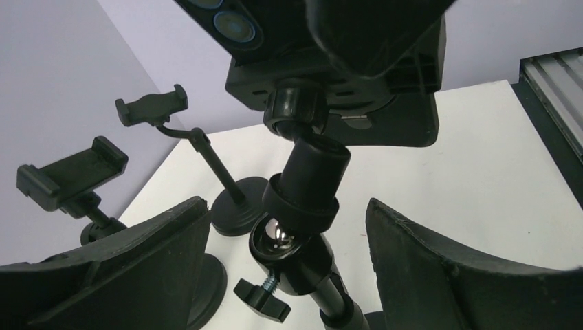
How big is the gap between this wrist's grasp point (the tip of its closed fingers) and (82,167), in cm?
20.9

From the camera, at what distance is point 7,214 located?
1.451 ft

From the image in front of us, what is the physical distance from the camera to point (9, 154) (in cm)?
45.0

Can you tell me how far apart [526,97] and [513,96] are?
2.6 centimetres

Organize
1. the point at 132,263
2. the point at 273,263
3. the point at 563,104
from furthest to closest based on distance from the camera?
1. the point at 563,104
2. the point at 273,263
3. the point at 132,263

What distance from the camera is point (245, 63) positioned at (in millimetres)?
116

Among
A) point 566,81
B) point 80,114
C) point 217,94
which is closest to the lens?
point 566,81

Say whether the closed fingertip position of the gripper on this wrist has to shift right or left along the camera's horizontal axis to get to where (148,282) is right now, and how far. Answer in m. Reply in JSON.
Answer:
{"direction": "left", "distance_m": 0.040}

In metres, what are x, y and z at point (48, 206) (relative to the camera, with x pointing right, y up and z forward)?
(-0.188, -0.029, 0.225)

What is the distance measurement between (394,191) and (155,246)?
0.348m

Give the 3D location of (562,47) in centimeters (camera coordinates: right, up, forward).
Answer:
(42.5, 19.2, 47.1)

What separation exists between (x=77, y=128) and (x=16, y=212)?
0.168 meters

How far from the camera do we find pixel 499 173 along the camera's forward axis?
0.358 meters

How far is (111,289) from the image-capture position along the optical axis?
0.073m

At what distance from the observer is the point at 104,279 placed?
0.230 ft

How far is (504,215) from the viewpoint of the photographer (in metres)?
0.317

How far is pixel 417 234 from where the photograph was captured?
9.5 cm

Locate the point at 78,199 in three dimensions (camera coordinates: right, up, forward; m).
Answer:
(-0.186, -0.027, 0.253)

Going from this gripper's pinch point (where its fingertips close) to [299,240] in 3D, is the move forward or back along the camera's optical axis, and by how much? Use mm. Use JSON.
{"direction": "back", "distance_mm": 45}

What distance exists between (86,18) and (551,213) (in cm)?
79.7

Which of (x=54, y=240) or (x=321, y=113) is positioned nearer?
(x=321, y=113)

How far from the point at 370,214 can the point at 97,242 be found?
10.8cm

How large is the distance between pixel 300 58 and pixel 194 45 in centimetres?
60.3

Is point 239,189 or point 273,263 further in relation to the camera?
point 239,189

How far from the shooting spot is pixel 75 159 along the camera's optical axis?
25.8 cm

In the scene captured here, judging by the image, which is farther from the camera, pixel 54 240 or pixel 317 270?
pixel 54 240

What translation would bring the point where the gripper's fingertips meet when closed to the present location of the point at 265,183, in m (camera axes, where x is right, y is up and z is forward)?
(-0.044, -0.007, 0.331)
